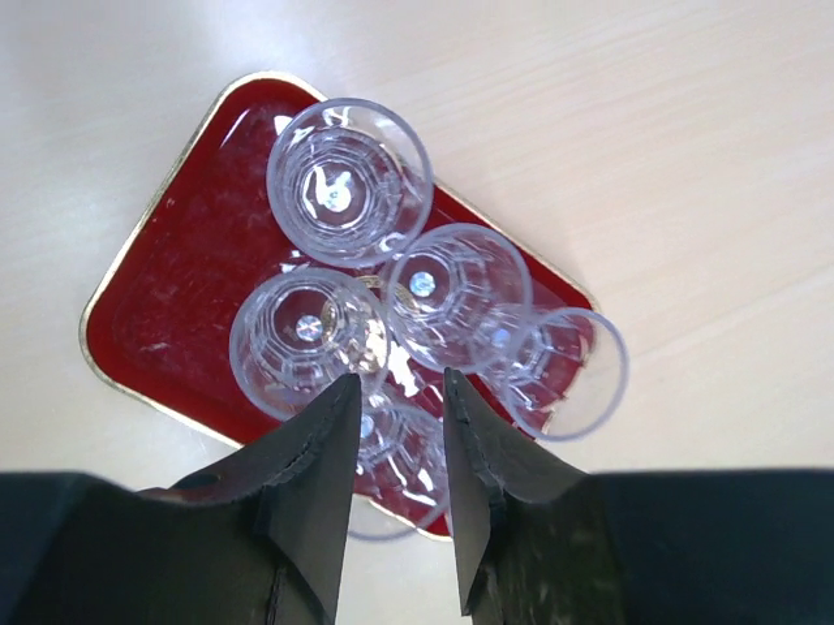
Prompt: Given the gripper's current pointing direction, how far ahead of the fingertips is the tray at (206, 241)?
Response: 0.104 m

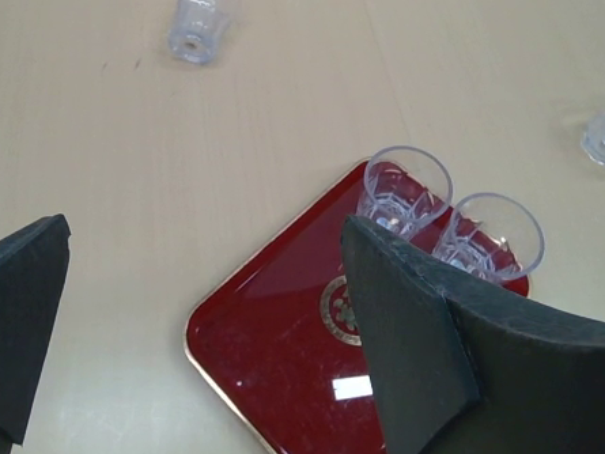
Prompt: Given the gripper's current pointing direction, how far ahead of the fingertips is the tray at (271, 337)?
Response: 0.068 m

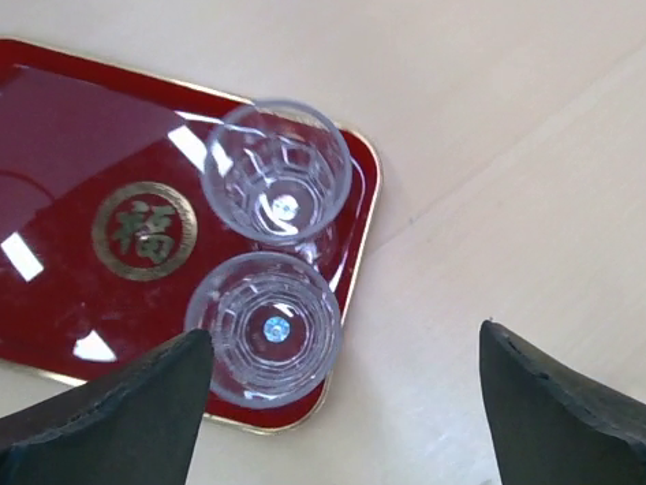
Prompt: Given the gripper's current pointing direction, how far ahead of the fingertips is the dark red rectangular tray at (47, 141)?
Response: 0.162 m

